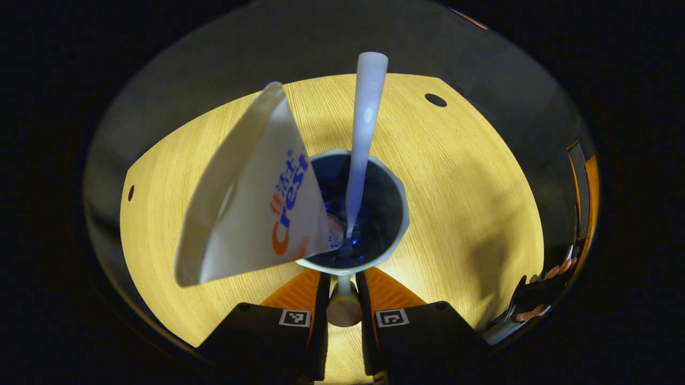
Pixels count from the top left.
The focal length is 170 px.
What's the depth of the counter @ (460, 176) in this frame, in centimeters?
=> approx. 23.6 cm
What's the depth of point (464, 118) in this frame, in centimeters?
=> approx. 27.9 cm
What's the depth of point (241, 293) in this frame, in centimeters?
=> approx. 17.7 cm
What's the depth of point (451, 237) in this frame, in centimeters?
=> approx. 20.6 cm
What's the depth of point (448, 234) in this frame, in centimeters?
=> approx. 20.7 cm
